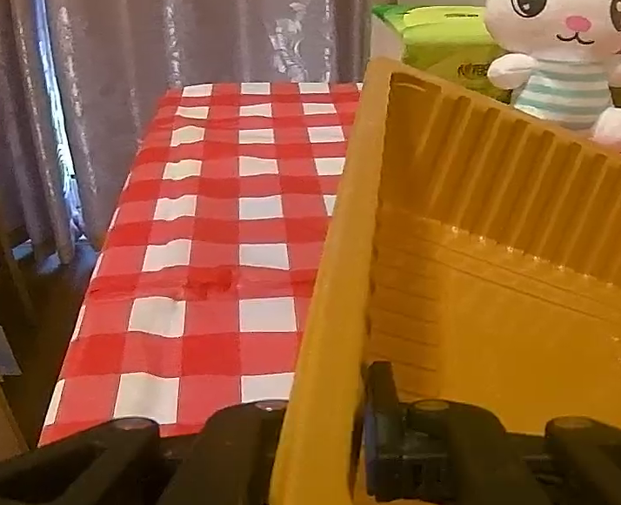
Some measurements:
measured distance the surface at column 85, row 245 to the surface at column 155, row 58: 55 cm.
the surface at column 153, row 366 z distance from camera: 29 cm.
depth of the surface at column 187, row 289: 33 cm.
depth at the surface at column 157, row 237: 38 cm.
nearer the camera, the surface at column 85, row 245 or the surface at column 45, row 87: The surface at column 45, row 87.
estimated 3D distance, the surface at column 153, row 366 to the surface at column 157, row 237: 11 cm.
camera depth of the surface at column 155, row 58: 142 cm.
